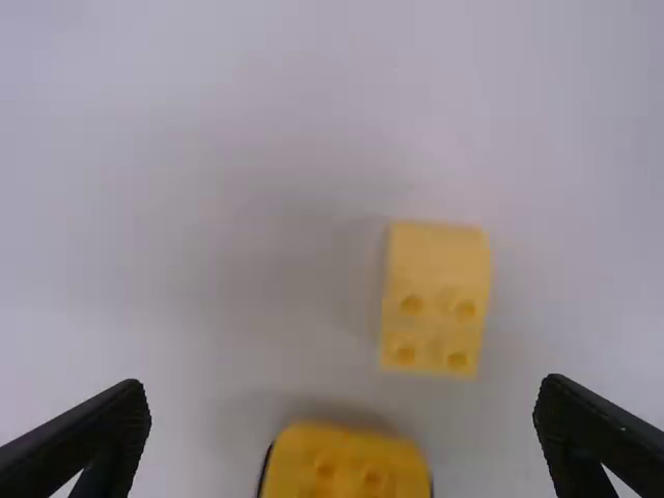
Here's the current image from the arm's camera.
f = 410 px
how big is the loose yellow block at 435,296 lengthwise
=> Roughly 5.3 cm.
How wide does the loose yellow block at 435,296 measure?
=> Roughly 3.5 cm.
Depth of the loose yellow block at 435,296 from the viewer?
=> Roughly 13.5 cm.
